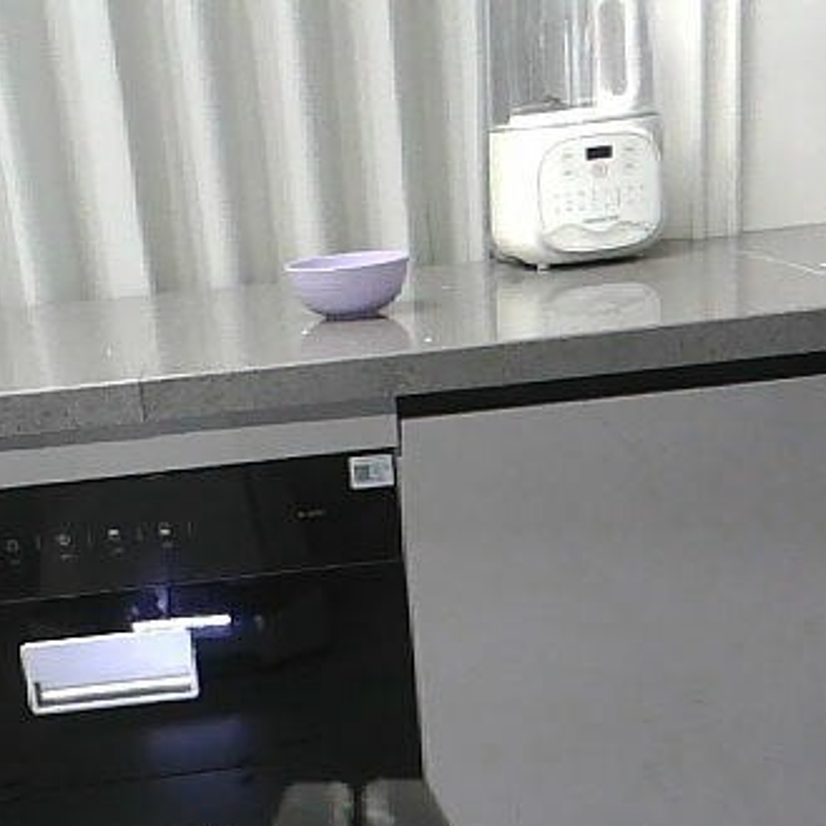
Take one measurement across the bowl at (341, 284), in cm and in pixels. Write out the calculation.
True size ~ 11.3 cm
Endpoints: (292, 284), (400, 284)
Apparent size = 400 - 292 = 108 px
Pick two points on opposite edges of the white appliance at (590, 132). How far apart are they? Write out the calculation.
True size ~ 20.1 cm
Endpoints: (490, 134), (658, 131)
Apparent size = sqrt((658 - 490)**2 + (134 - 131)**2) = 168 px
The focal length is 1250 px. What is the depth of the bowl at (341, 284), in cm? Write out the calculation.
Distance = focal length * true size / apparent size = 1250 * 11.3 / 108 = 130.8 cm
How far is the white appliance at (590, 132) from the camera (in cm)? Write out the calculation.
Distance = focal length * true size / apparent size = 1250 * 20.1 / 168 = 149.6 cm
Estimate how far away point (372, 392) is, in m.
1.132
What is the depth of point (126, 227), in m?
1.698
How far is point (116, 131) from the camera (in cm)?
164.6
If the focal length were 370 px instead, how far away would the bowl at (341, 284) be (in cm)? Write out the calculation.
Distance = focal length * true size / apparent size = 370 * 11.3 / 108 = 38.7 cm
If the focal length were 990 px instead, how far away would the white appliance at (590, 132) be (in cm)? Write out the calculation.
Distance = focal length * true size / apparent size = 990 * 20.1 / 168 = 118.4 cm
